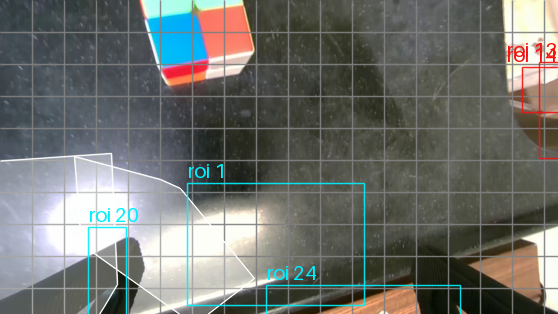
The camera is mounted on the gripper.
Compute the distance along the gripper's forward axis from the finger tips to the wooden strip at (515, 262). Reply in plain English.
11.1 centimeters from the fingertips.
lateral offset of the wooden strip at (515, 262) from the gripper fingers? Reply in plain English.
It comes to 21.1 centimeters to the right.
